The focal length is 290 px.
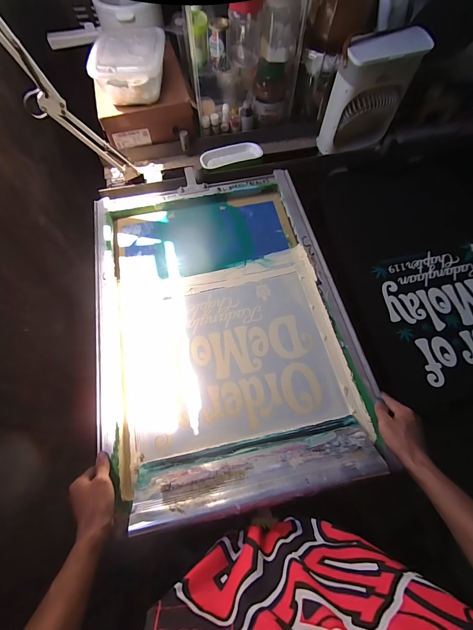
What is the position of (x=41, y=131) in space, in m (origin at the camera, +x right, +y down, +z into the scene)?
(-0.817, -0.772, 1.216)

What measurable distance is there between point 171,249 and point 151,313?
0.602 ft

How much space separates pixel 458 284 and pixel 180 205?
2.365 feet

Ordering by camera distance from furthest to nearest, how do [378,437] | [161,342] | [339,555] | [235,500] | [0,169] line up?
1. [0,169]
2. [161,342]
3. [378,437]
4. [235,500]
5. [339,555]

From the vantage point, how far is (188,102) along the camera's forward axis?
2.625 feet

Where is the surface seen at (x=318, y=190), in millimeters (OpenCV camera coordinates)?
(252, -384, 893)

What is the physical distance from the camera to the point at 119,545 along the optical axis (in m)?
0.443

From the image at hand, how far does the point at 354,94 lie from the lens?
2.411 feet

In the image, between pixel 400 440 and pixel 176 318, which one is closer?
pixel 400 440

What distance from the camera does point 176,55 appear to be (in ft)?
2.939

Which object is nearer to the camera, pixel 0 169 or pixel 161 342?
pixel 161 342

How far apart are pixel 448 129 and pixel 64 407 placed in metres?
1.433

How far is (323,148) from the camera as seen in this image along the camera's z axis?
2.938 feet

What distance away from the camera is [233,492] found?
45.2 centimetres

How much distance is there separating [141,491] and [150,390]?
0.181 metres

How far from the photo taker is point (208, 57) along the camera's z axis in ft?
2.392

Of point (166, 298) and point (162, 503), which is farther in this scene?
point (166, 298)

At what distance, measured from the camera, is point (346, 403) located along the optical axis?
0.569 metres

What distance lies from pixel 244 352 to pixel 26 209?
961mm

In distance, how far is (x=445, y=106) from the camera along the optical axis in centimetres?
88.2

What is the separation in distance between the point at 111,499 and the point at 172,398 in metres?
0.191

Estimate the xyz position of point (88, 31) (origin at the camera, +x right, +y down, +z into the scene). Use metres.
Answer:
(-0.507, -0.970, 0.991)

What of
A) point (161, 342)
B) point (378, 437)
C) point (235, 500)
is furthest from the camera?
point (161, 342)
